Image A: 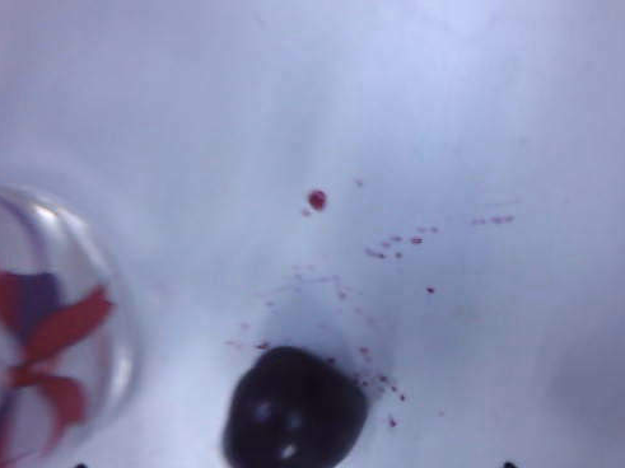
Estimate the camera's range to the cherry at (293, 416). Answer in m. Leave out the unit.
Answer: 0.109
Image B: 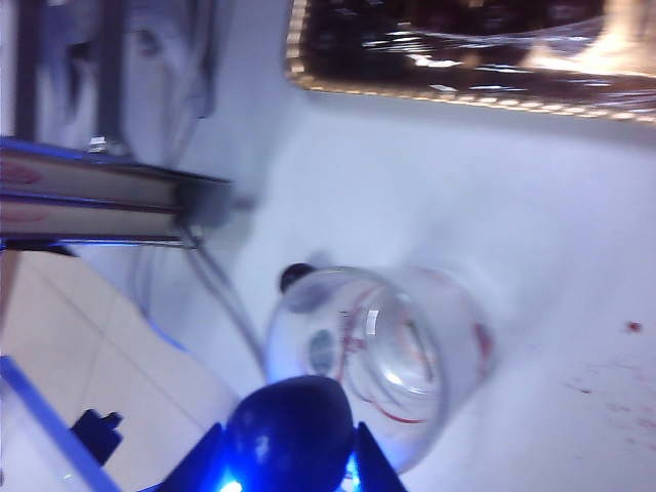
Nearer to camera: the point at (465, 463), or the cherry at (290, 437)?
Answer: cherry at (290, 437)
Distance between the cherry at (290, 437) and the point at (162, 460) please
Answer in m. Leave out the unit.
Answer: 1.803
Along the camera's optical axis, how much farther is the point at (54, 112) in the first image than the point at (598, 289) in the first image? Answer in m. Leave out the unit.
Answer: 0.034
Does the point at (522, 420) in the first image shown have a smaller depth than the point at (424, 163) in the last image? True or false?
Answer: true
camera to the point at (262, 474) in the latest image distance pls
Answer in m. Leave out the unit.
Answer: 0.093
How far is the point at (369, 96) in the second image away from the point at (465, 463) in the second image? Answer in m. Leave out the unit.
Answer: 0.210
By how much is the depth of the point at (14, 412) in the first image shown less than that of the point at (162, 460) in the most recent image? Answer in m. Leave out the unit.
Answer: 1.525
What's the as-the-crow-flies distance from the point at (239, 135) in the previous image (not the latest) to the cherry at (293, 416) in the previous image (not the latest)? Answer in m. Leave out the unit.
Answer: 0.064
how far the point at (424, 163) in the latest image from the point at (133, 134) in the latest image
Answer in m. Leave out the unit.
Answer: 0.255
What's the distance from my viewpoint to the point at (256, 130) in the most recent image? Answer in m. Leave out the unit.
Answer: 0.319
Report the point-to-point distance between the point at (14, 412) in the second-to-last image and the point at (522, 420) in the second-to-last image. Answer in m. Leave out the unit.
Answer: 0.102
